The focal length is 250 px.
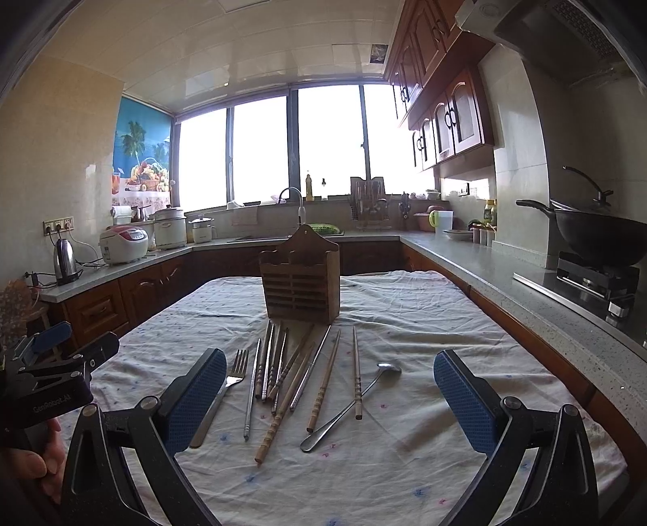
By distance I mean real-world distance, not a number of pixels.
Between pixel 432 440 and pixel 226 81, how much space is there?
2.53 m

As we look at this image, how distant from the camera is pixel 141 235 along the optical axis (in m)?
1.09

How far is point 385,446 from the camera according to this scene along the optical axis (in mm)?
184

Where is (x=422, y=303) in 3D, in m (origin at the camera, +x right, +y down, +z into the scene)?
(0.203, 0.057, 0.511)

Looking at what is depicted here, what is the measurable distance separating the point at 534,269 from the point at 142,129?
2696 mm

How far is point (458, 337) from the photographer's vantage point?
348 millimetres

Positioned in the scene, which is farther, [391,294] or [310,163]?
[310,163]

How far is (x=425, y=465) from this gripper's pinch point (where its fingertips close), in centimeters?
14.9

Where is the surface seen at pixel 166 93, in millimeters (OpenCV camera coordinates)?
(-1442, -1635, 1396)

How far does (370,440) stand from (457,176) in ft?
6.14

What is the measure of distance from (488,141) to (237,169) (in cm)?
204.3

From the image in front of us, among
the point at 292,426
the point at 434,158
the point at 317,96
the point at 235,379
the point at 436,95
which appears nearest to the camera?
the point at 292,426

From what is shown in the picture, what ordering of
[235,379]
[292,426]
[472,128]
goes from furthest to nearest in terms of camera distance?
[472,128] → [235,379] → [292,426]

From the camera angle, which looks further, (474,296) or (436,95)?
(436,95)

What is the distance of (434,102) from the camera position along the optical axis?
112.4 cm

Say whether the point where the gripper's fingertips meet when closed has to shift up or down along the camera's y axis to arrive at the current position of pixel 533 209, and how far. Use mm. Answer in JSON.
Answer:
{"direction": "up", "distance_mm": 252}

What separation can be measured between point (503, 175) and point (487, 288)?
0.60 m

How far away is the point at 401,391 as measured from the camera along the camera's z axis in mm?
257

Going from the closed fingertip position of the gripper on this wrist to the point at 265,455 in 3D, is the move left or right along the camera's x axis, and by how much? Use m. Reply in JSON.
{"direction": "left", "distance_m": 0.058}

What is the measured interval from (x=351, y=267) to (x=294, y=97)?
1697 millimetres

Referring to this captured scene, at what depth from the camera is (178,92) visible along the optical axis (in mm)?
1460

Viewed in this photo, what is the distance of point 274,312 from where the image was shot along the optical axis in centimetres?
48.4

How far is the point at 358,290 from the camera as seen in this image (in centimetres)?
61.5

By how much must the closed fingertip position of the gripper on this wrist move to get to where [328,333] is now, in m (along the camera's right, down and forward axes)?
(-0.002, 0.059, 0.284)

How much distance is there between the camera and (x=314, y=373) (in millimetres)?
306

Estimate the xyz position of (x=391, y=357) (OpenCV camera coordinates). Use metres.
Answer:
(0.088, 0.113, 0.328)

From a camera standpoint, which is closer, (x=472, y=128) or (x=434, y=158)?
(x=472, y=128)
